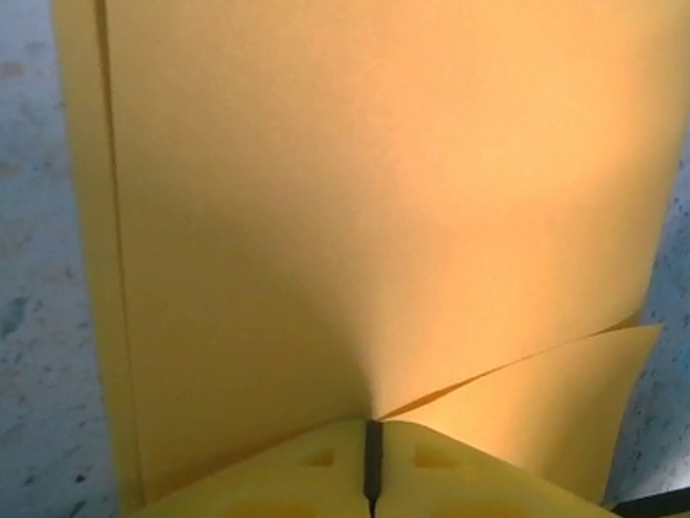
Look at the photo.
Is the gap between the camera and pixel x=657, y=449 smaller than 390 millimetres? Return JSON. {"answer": true}
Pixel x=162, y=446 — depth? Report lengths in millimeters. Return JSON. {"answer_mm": 76}
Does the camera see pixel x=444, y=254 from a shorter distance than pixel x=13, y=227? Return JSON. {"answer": false}
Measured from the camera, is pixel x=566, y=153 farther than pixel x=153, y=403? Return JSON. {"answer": true}
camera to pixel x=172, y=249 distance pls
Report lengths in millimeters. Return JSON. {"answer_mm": 68}
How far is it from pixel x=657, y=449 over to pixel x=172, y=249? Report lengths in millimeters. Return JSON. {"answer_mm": 141}
